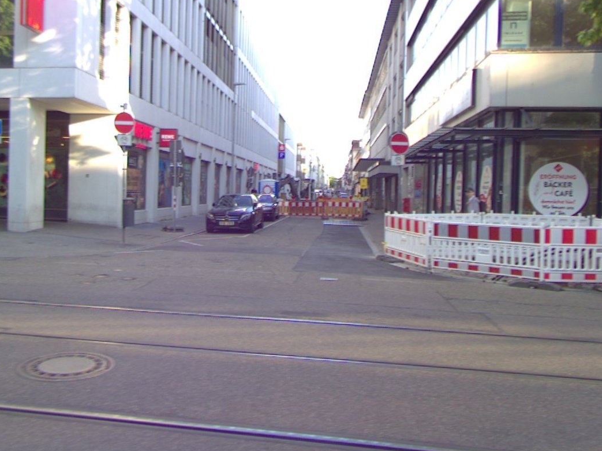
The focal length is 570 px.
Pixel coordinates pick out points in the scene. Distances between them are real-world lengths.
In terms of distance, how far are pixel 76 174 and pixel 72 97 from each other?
13.3ft

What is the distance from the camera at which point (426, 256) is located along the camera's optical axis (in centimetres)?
1435

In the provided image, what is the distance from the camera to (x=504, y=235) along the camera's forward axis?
36.4ft

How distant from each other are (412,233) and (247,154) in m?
37.9

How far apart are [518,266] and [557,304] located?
398cm

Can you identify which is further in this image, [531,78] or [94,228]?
[94,228]

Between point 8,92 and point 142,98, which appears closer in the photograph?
point 8,92

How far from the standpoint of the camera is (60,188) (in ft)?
63.9

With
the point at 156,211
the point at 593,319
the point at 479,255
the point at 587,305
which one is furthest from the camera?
the point at 156,211

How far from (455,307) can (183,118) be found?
22.0m

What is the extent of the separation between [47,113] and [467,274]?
14.8 m

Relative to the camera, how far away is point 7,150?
1560 cm

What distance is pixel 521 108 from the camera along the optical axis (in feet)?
50.9

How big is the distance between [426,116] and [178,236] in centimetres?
1199

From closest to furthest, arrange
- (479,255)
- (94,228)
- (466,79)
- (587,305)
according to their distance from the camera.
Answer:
(587,305)
(479,255)
(466,79)
(94,228)

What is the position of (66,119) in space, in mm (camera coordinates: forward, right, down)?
(18998, -8235, -3584)

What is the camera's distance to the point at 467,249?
13.8 m

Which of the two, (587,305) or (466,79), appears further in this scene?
(466,79)

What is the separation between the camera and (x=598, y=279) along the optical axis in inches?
427

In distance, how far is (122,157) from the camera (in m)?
19.6

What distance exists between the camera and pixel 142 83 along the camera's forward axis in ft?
70.8

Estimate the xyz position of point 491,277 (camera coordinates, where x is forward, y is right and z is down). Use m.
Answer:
(13.08, 4.10, 1.08)

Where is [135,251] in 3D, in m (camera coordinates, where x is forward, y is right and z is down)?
(13.36, -3.98, 0.61)
